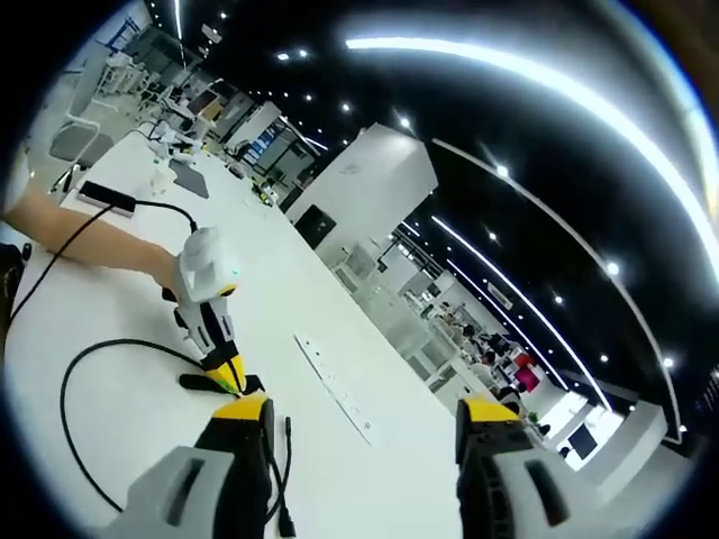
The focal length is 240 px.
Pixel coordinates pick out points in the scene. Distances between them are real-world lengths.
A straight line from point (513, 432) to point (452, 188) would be 4.409 m long.
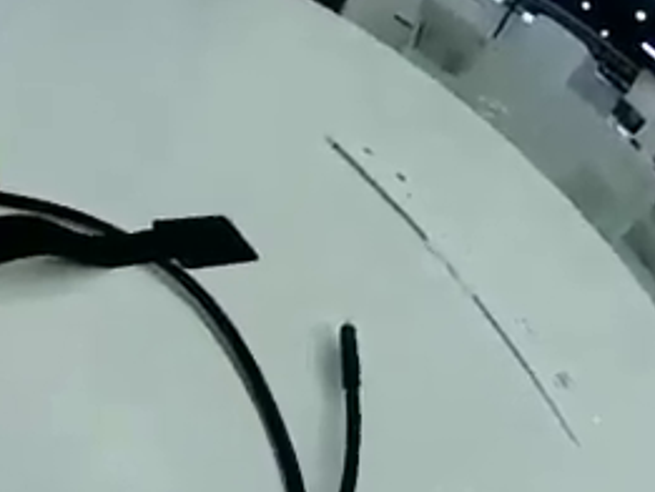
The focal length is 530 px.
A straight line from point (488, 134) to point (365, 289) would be 0.689 m long.
